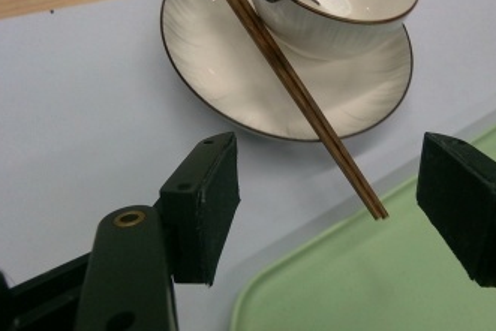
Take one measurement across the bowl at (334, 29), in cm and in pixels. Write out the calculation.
Actual span: about 9.1 cm
Edge pixels: (259, 15), (405, 15)
Apparent span = 405 - 259 = 146 px
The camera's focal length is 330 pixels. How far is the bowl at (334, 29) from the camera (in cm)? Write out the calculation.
Distance = focal length * actual span / apparent span = 330 * 9.1 / 146 = 20.6 cm
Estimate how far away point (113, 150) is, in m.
0.198
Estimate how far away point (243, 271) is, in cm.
18.7
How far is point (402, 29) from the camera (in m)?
0.259
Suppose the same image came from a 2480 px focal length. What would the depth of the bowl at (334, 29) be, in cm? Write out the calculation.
Distance = focal length * actual span / apparent span = 2480 * 9.1 / 146 = 154.6 cm
